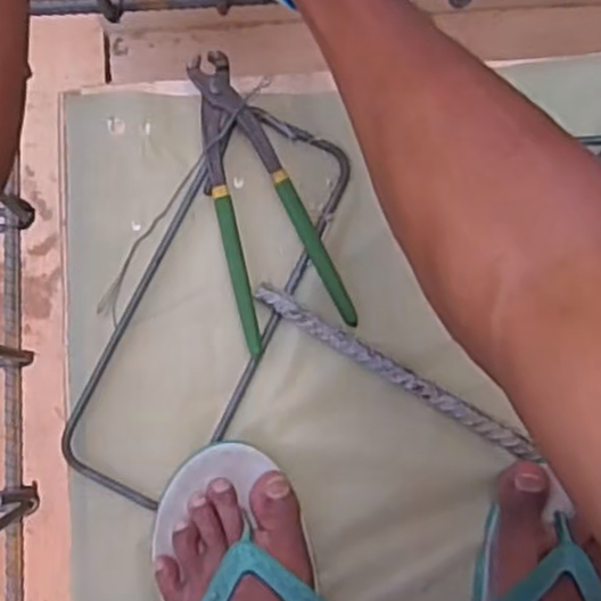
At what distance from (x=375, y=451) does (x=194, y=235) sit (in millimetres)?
205

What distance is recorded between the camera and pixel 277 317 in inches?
23.09

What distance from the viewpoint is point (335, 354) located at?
58.3cm

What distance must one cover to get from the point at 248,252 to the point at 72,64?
1.222ft

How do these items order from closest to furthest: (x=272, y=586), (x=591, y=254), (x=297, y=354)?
(x=591, y=254) → (x=272, y=586) → (x=297, y=354)

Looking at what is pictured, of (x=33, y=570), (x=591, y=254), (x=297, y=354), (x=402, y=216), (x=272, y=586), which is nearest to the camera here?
(x=591, y=254)

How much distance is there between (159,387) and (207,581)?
138mm

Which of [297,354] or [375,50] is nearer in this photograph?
[375,50]

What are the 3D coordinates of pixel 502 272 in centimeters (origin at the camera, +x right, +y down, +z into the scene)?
(8.0, -1.1, 32.3)

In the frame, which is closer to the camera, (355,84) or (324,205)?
(355,84)

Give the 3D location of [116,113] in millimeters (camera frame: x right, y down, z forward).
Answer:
(-139, -142, 595)

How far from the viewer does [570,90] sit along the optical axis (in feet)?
1.972

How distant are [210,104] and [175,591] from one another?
34.1cm

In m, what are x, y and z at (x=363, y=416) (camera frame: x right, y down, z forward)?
(0.045, 0.083, 0.584)

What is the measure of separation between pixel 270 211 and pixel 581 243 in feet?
1.053

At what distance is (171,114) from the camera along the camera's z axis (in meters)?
0.597

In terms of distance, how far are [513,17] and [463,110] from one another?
0.552 meters

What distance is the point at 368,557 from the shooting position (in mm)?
581

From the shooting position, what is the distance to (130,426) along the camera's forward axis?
0.578m

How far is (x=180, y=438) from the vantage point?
1.911ft

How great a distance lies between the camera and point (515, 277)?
1.043ft

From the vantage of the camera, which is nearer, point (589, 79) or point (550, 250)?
point (550, 250)

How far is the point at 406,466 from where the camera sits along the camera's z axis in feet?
1.908
